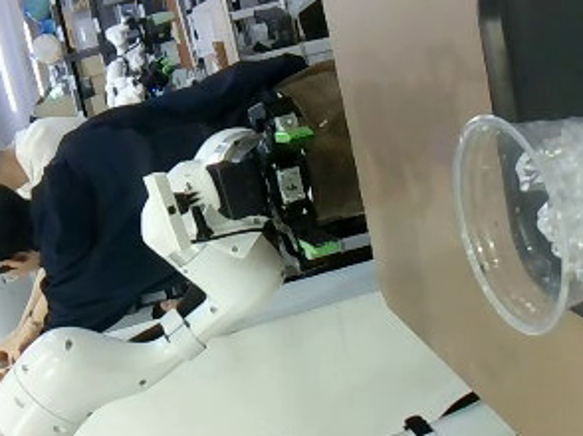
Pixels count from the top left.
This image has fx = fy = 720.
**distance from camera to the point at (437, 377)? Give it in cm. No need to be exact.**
Estimated at 198 centimeters.

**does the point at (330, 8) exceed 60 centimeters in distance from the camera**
Yes

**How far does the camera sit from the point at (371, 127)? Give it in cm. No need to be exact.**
Around 87 centimeters.

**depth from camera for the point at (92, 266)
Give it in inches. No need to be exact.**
It's roughly 53 inches from the lens.

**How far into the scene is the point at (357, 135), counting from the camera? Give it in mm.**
Roughly 937 millimeters.

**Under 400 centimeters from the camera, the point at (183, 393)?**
Yes

